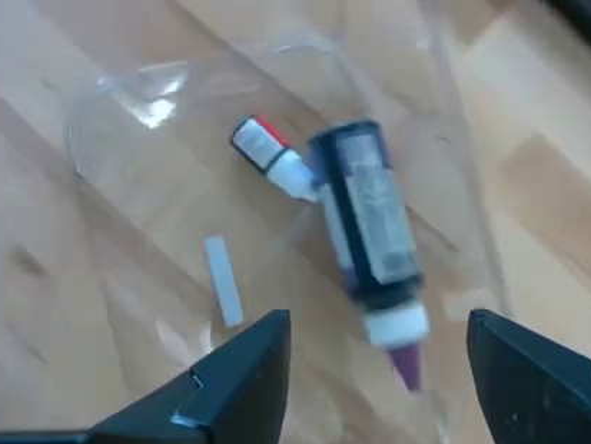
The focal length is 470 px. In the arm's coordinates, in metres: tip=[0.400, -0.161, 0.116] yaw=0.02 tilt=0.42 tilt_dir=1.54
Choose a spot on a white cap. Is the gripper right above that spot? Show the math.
White cap: pixel (397, 327)
Spot straight below the gripper: (366, 313)
Error right in the picture ≈ 0.013 m
Error up in the picture ≈ -0.006 m
Picture right, in the arm's axes = (cos(yaw), sin(yaw)) = (cos(0.02), sin(0.02)) = (1.000, 0.020)
Picture up, in the arm's axes = (-sin(yaw), cos(yaw)) = (-0.020, 1.000)
Move = error right · picture right + error up · picture up = 0.013 · (1.000, 0.020) + (-0.006) · (-0.020, 1.000) = (0.013, -0.006) m
Goal = tip + move = (0.400, -0.161) + (0.013, -0.006) = (0.413, -0.167) m
Length of the move = √(0.013² + (-0.006)²) = 0.014 m
Lined up (within 0.02 m)? 0.014 < 0.02, so yes
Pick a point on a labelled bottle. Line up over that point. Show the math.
Labelled bottle: pixel (358, 192)
Spot straight below the gripper: (366, 313)
Error right in the picture ≈ -0.004 m
Error up in the picture ≈ 0.050 m
Picture right, in the arm's axes = (cos(yaw), sin(yaw)) = (cos(0.02), sin(0.02)) = (1.000, 0.020)
Picture up, in the arm's axes = (-sin(yaw), cos(yaw)) = (-0.020, 1.000)
Move = error right · picture right + error up · picture up = -0.004 · (1.000, 0.020) + 0.050 · (-0.020, 1.000) = (-0.005, 0.050) m
Goal = tip + move = (0.400, -0.161) + (-0.005, 0.050) = (0.395, -0.111) m
Length of the move = √((-0.005)² + 0.050²) = 0.050 m
Lined up before moving (within 0.02 m)? 0.050 ≥ 0.02, so no
